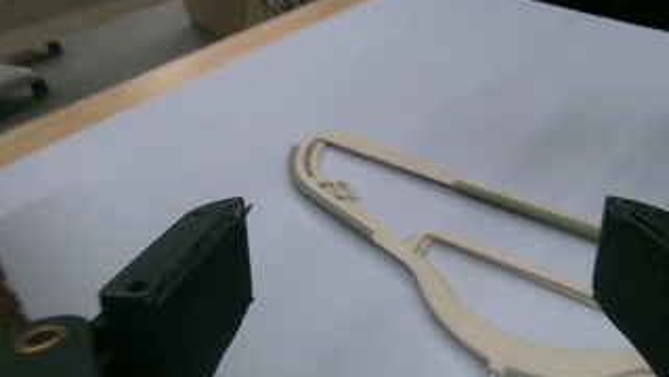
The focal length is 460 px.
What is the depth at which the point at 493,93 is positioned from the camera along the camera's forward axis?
1.401ft

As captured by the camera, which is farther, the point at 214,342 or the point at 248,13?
the point at 248,13

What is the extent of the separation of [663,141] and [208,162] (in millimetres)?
377

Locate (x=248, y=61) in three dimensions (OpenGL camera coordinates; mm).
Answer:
(-93, 139, -511)

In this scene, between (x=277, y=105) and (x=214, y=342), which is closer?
(x=214, y=342)

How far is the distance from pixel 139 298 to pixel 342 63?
45.5 centimetres

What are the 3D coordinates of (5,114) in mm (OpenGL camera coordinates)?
(-1130, 256, -1662)

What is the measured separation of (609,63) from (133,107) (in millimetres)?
484

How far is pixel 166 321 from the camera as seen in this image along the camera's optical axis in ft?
0.219

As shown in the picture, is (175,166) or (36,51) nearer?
(175,166)

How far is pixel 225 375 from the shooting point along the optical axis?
9.64 inches

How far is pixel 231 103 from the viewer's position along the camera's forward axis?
45.0cm

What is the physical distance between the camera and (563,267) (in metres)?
0.274

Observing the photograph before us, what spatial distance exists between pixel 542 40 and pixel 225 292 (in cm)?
52.0

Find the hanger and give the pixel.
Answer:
(407, 246)

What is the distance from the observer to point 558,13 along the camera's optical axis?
549 millimetres

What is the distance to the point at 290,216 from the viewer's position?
329 millimetres

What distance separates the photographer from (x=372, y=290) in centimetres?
27.7
